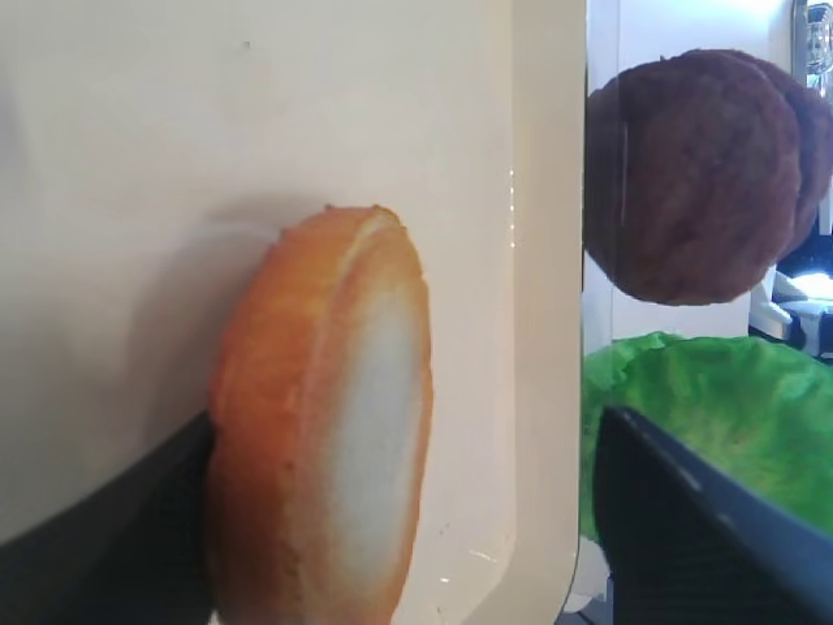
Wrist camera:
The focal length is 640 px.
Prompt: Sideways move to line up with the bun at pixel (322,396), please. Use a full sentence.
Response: The side-to-side move that centers the gripper on the bun at pixel (322,396) is 17 mm left.

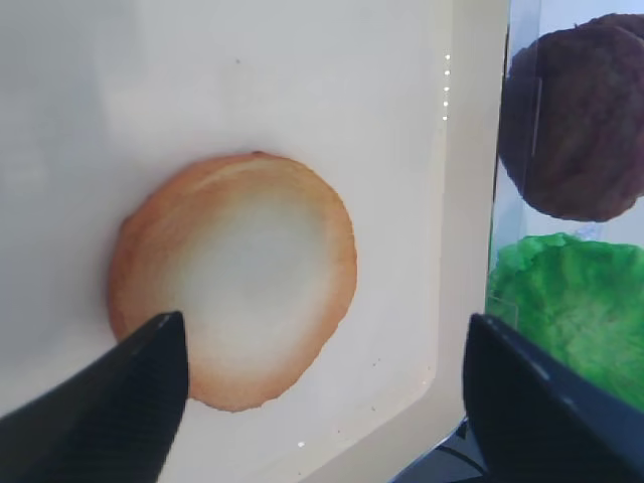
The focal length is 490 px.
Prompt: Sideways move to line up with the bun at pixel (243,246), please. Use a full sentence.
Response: The side-to-side move that centers the gripper on the bun at pixel (243,246) is 28 mm left.

